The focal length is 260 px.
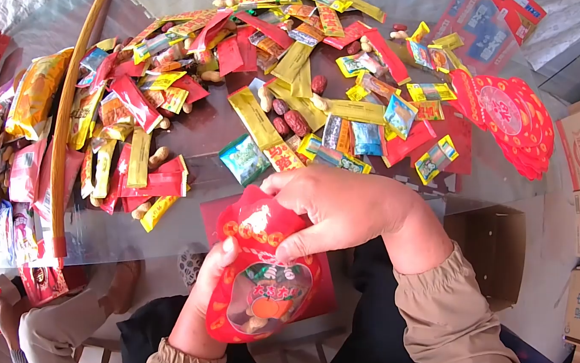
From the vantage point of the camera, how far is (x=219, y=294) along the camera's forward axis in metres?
0.226

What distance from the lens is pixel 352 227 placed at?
21.0 centimetres

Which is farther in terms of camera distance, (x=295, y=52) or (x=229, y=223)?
(x=295, y=52)

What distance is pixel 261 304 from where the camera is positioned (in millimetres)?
262

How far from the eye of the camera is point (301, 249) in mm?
224

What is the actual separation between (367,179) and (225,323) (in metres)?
0.210

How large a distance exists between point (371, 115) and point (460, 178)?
779 mm

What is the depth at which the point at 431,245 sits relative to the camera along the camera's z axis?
0.728ft

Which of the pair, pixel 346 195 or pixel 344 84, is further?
pixel 344 84

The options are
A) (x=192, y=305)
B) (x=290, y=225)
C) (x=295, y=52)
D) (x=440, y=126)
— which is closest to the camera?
(x=290, y=225)

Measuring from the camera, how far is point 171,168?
0.329 metres

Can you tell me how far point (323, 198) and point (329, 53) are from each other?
0.950 feet

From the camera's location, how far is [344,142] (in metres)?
0.349

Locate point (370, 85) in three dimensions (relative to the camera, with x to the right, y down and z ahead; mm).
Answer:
(121, -148, 369)

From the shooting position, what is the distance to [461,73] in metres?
0.401

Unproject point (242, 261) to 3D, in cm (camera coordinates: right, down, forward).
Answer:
(-4.6, 7.6, 24.3)

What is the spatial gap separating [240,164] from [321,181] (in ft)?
0.491

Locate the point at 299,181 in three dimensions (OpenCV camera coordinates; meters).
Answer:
(0.008, 0.000, 0.220)

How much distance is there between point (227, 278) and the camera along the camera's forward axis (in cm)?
23.3

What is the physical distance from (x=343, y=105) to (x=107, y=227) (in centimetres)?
84.1

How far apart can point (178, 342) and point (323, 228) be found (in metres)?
0.224

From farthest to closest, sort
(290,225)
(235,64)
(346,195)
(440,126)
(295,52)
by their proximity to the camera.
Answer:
(440,126) → (295,52) → (235,64) → (290,225) → (346,195)

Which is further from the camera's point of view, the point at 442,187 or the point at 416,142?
the point at 442,187
